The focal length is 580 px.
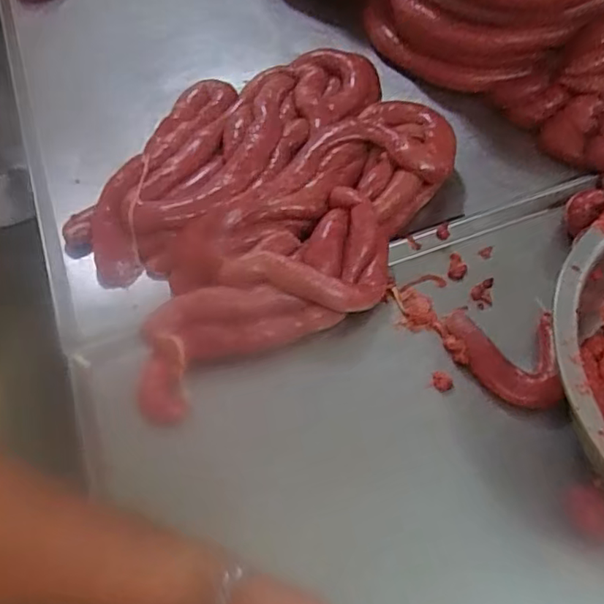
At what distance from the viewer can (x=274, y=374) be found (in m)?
0.534

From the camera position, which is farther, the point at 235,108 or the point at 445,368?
the point at 235,108

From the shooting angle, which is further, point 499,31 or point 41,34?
point 41,34

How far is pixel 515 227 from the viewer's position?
622mm

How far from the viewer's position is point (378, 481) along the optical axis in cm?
48.4

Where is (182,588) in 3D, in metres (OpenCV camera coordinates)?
(-0.075, 0.179, 0.361)

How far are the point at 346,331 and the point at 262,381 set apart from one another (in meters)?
0.096

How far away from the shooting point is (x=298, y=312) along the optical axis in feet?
1.789

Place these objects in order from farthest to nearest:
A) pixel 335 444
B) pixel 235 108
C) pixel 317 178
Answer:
pixel 235 108 → pixel 317 178 → pixel 335 444

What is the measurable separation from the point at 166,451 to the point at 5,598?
0.172 meters

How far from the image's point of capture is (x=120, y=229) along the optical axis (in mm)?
629

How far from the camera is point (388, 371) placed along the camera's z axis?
1.754 feet

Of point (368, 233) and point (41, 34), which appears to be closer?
point (368, 233)

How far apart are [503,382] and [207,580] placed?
303mm

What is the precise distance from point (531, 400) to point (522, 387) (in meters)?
0.014

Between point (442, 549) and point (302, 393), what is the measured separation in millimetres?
173

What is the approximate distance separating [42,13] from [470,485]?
3.363ft

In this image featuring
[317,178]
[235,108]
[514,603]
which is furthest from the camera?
[235,108]

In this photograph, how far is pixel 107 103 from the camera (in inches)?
44.32

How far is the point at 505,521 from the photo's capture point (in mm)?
459

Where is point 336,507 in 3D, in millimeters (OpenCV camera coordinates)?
(28, 168, 472)

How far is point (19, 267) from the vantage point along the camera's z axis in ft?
5.921

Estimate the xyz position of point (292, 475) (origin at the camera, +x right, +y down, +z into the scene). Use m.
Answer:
(-0.008, 0.146, 0.486)
